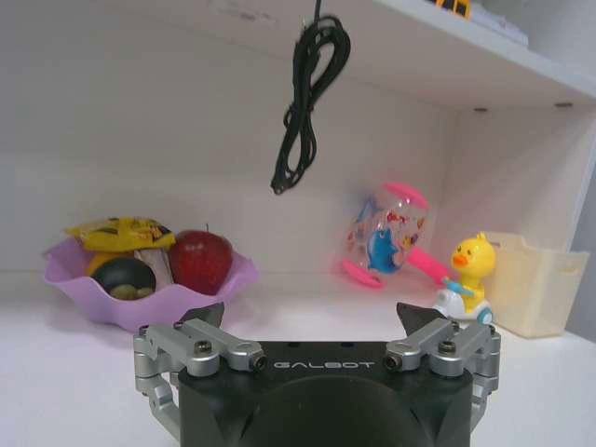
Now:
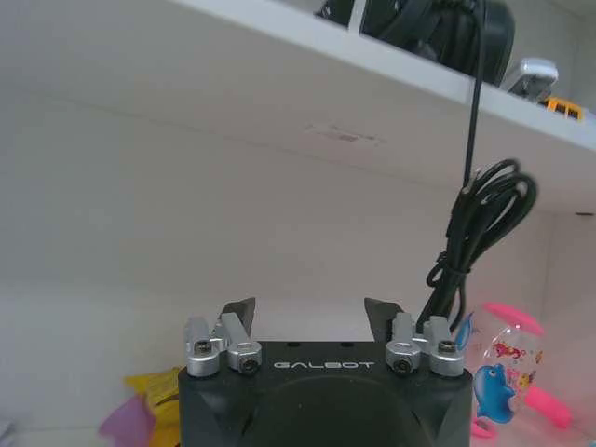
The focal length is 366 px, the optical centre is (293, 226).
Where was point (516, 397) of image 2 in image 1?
[399, 254]
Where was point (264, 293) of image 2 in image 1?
[190, 167]
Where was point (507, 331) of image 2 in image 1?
[399, 205]
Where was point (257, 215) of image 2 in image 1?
[180, 96]
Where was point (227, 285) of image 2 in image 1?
[155, 158]
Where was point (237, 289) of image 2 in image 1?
[164, 162]
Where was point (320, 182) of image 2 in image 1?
[240, 68]
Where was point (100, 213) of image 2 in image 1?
[28, 85]
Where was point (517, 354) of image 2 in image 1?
[402, 220]
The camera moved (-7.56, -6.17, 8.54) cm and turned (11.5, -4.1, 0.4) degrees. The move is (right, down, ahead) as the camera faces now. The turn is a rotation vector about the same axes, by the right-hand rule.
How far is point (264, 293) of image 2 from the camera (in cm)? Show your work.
Match in image 1: (190, 167)
Lens distortion: small
Corrected for the turn = (190, 167) rotated by (-11.5, 4.1, -0.4) degrees = (219, 242)
Disparity in y = 242 − 293 = -51 px
Pixels from centre = 242 − 226 = 16 px
Depth = (focal length × move down − pixels from centre × move ahead) ÷ disparity = (366 × (-6.17) − 16 × 8.54) ÷ (-51) = (-2258.22 − 136.64) ÷ (-51) = -2394.86 ÷ (-51) = 47.0 cm
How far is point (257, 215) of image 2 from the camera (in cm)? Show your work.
Match in image 1: (180, 96)
Lens distortion: small
Corrected for the turn = (180, 96) rotated by (-11.5, 4.1, -0.4) degrees = (212, 176)
Disparity in x = 212 − 257 = -45 px
Pixels from centre = 212 − 293 = -81 px
Depth = (focal length × move right − pixels from centre × move ahead) ÷ disparity = (366 × (-7.56) − (-81) × 8.54) ÷ (-45) = (-2766.96 − (-691.74)) ÷ (-45) = -2075.22 ÷ (-45) = 46.1 cm
